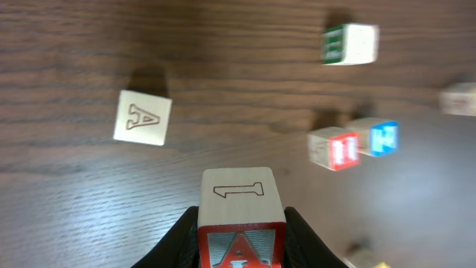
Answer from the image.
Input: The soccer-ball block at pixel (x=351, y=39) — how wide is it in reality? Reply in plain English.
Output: Just about 3.1 centimetres.
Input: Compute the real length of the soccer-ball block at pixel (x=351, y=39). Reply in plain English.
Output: 4.3 centimetres.
